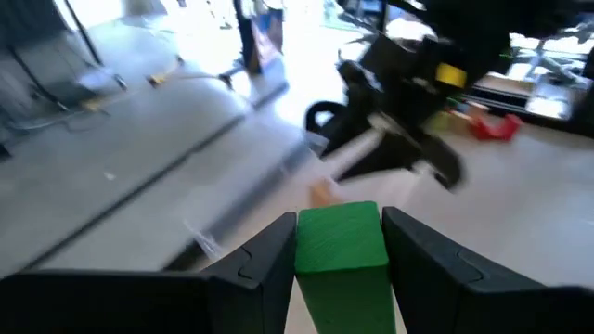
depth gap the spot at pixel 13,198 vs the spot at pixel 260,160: 1.38 m.
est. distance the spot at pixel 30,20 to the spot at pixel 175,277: 3.79 m.
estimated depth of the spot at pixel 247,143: 2.05 m.
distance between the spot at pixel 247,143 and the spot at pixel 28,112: 2.10 m.
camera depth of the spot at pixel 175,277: 0.03 m.
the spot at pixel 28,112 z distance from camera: 2.58 m.
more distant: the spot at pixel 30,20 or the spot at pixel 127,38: The spot at pixel 127,38.
